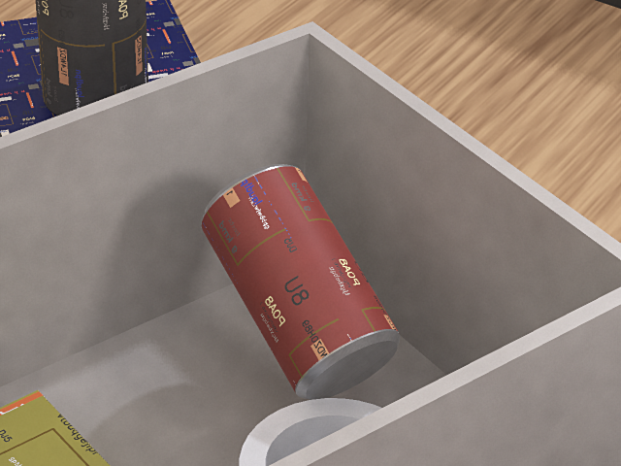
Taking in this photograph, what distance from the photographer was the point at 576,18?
1465 millimetres

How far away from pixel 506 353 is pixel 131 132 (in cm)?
28.8

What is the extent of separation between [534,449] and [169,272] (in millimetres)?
299

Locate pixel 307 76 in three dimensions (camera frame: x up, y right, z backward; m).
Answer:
(0.095, -0.002, -1.134)

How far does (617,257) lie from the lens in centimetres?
95.2

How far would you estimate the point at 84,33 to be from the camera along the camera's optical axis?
48.69 inches

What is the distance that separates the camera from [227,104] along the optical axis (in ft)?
3.62

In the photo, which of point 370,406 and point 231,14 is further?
point 231,14

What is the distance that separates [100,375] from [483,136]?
363mm

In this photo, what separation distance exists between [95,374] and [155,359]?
3.8cm

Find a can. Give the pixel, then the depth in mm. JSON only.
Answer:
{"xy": [299, 282], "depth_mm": 1016}

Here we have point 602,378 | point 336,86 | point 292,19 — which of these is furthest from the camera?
point 292,19

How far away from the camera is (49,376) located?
44.00 inches

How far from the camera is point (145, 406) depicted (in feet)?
3.61

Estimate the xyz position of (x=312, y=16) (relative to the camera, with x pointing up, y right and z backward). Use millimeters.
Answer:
(169, 2, -1458)

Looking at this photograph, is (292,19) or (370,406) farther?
(292,19)

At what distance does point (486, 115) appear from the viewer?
4.446 feet

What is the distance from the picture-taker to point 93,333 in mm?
1135
